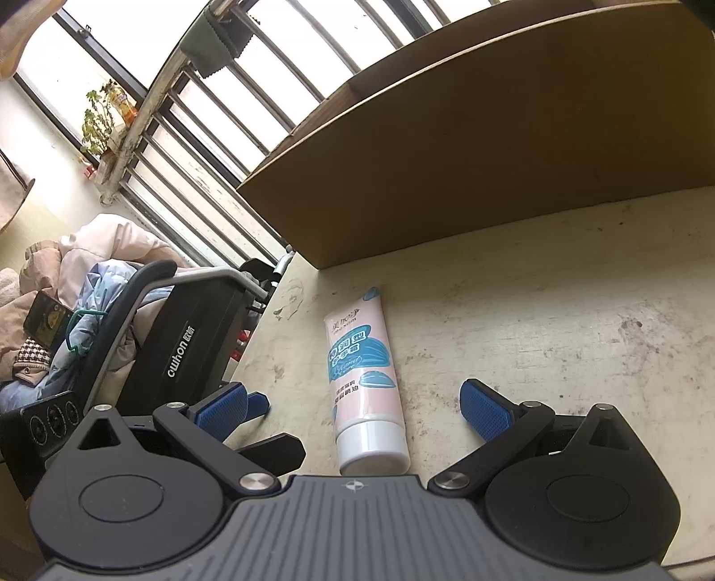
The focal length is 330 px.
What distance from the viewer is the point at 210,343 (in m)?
0.495

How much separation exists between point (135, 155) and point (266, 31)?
0.753 m

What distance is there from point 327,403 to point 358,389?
0.163 ft

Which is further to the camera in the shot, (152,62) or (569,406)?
(152,62)

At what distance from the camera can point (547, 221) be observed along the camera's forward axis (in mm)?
183

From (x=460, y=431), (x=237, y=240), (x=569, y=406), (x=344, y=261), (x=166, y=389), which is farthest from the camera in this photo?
(x=237, y=240)

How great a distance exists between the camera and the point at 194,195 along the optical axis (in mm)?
1109

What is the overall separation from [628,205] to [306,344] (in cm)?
25.1

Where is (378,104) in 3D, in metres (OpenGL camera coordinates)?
(0.015, 0.116, -0.167)

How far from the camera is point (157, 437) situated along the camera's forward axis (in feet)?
0.245

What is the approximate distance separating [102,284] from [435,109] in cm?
47.5

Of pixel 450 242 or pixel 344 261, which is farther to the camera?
pixel 344 261

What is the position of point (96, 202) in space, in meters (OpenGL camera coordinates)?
(-1.222, 0.494, -1.180)

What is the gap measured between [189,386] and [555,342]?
0.476 metres

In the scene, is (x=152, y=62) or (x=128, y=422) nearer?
(x=128, y=422)

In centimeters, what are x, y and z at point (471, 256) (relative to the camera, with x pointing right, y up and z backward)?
(7.8, 3.3, -21.0)

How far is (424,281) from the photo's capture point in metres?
0.225

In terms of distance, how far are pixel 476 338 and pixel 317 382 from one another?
109mm

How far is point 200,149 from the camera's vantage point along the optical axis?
91.9 centimetres

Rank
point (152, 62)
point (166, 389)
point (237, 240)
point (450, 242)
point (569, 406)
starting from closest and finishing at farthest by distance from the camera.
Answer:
1. point (569, 406)
2. point (450, 242)
3. point (166, 389)
4. point (152, 62)
5. point (237, 240)

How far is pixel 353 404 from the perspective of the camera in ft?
0.502

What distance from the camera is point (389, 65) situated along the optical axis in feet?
1.184

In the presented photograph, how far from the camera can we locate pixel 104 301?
374 millimetres
